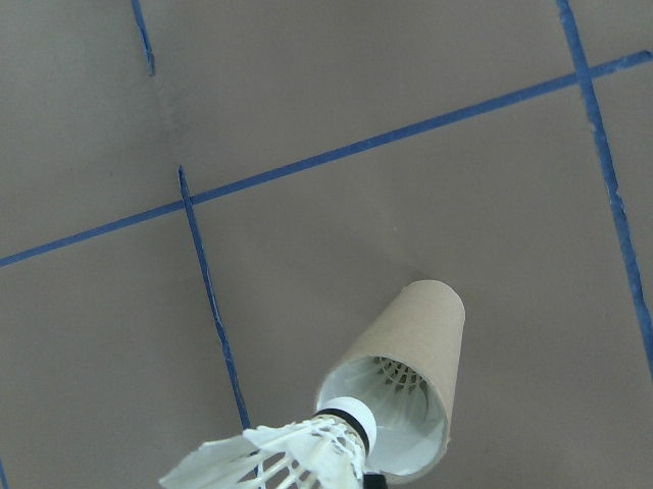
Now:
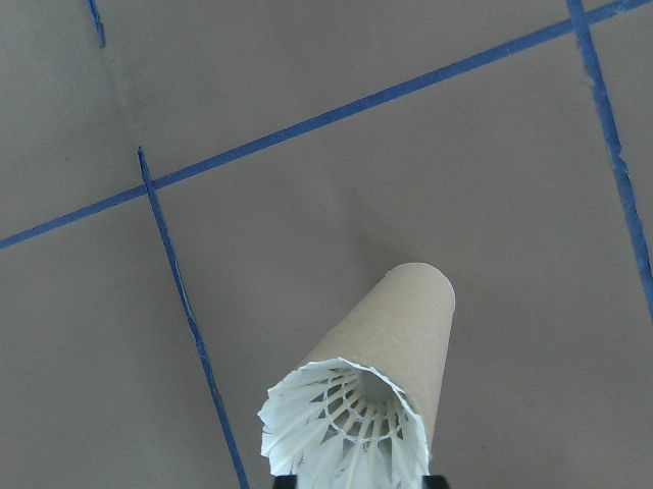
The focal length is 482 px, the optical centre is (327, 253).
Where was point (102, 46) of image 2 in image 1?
[151, 75]
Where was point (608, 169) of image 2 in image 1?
[605, 205]
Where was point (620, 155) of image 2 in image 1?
[617, 192]
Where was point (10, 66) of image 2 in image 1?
[64, 87]
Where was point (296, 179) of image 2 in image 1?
[324, 201]
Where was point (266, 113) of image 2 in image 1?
[300, 141]
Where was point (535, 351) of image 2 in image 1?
[536, 365]
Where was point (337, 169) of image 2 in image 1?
[362, 194]
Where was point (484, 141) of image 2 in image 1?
[495, 174]
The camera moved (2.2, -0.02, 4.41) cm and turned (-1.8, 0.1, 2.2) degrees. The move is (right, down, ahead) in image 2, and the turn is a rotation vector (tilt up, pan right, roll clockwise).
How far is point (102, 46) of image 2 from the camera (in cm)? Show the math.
Match in image 1: (151, 75)
Lens distortion: small
Corrected for the turn = (151, 75) rotated by (1.8, -0.1, -2.2) degrees = (141, 64)
Parallax in x = 141 - 102 = 39 px
Pixels from centre = 141 - 327 = -186 px
Depth = (focal length · move right - pixels from centre · move ahead) / parallax = (482 · 2.2 - (-186) · 4.41) / 39 = (1060.4 - (-820.26)) / 39 = 1880.66 / 39 = 48.2 cm
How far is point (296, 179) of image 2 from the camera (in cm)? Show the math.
Match in image 1: (324, 201)
Lens distortion: small
Corrected for the turn = (324, 201) rotated by (1.8, -0.1, -2.2) degrees = (321, 186)
Parallax in x = 321 - 296 = 25 px
Pixels from centre = 321 - 327 = -6 px
Depth = (focal length · move right - pixels from centre · move ahead) / parallax = (482 · 2.2 - (-6) · 4.41) / 25 = (1060.4 - (-26.46)) / 25 = 1086.86 / 25 = 43.5 cm
